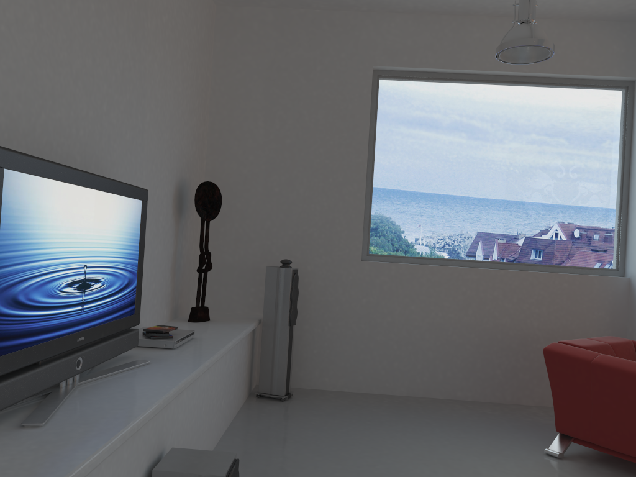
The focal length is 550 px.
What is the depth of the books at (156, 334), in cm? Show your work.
Edge pixels: (144, 334), (170, 334)
Real size ≈ 16.1 cm
Size in the image = 170 − 144 = 26 px
Distance = focal length × real size ÷ size in the image = 550 × 16.1 ÷ 26 = 340.6 cm
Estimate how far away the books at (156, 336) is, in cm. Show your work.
Edge pixels: (143, 335), (173, 336)
Real size ≈ 18.3 cm
Size in the image = √((173 − 143)² + (336 − 335)²) = 30 px
Distance = focal length × real size ÷ size in the image = 550 × 18.3 ÷ 30 = 335.5 cm
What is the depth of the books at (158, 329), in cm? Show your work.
Edge pixels: (143, 329), (178, 329)
Real size ≈ 21.5 cm
Size in the image = 178 − 143 = 35 px
Distance = focal length × real size ÷ size in the image = 550 × 21.5 ÷ 35 = 337.9 cm
